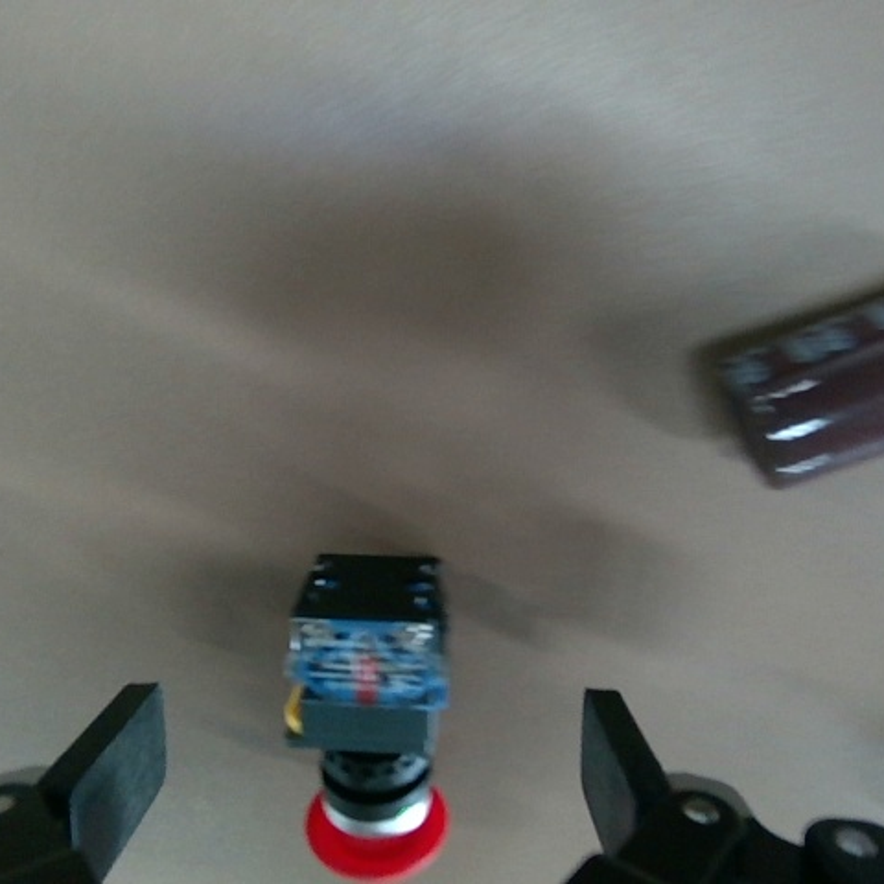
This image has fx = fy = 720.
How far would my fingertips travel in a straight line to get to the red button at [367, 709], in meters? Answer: Around 0.006 m
